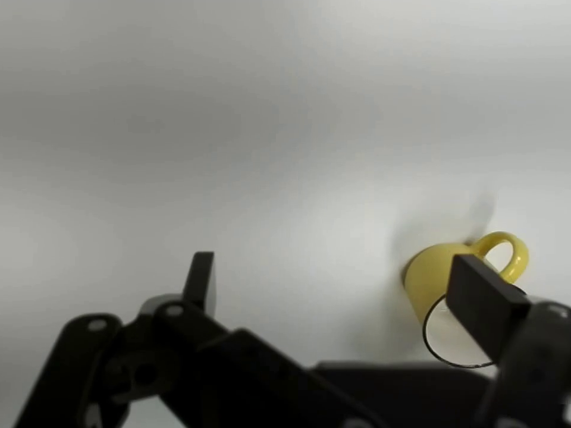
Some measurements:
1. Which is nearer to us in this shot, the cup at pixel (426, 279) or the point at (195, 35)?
the point at (195, 35)
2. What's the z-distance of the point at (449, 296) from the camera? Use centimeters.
16.5 centimeters
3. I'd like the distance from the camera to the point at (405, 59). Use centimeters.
38.0 centimeters
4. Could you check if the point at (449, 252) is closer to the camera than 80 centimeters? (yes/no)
yes
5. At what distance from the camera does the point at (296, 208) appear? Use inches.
17.0 inches
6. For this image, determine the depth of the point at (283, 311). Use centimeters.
48.3 centimeters
